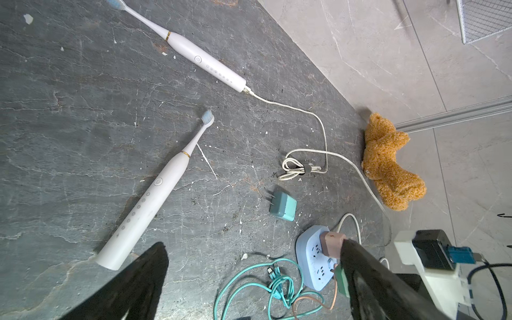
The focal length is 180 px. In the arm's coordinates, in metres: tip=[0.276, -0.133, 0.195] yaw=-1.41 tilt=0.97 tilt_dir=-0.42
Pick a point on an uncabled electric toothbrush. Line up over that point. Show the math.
Uncabled electric toothbrush: pixel (114, 252)
Spot straight below the gripper: (167, 228)
Offset right in the image ~ -0.053 m
Offset up in the image ~ -0.017 m
Image right, in the arm's axes = (cos(yaw), sin(yaw)) = (cos(-1.41), sin(-1.41)) = (0.160, -0.987)
Image up, in the arm's axes = (-sin(yaw), cos(yaw)) = (0.987, 0.160)
Move = offset right * image right + offset up * image up = -0.053 * (0.160, -0.987) + (-0.017) * (0.987, 0.160) = (-0.025, 0.050) m
New position = tip + move = (0.276, -0.133) + (-0.025, 0.050) = (0.251, -0.083) m
Distance to move = sqrt((-0.025)**2 + 0.050**2) = 0.056 m
Lined up already (within 0.02 m)? 0.056 >= 0.02, so no
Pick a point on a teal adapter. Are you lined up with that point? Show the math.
Teal adapter: pixel (283, 206)
Spot straight below the gripper: (167, 228)
Offset right in the image ~ 0.188 m
Offset up in the image ~ 0.028 m
Image right, in the arm's axes = (cos(yaw), sin(yaw)) = (cos(-1.41), sin(-1.41)) = (0.160, -0.987)
Image up, in the arm's axes = (-sin(yaw), cos(yaw)) = (0.987, 0.160)
Move = offset right * image right + offset up * image up = 0.188 * (0.160, -0.987) + 0.028 * (0.987, 0.160) = (0.058, -0.181) m
New position = tip + move = (0.276, -0.133) + (0.058, -0.181) = (0.334, -0.314) m
Distance to move = sqrt(0.058**2 + (-0.181)**2) = 0.190 m
Lined up (within 0.02 m)? 0.190 >= 0.02, so no
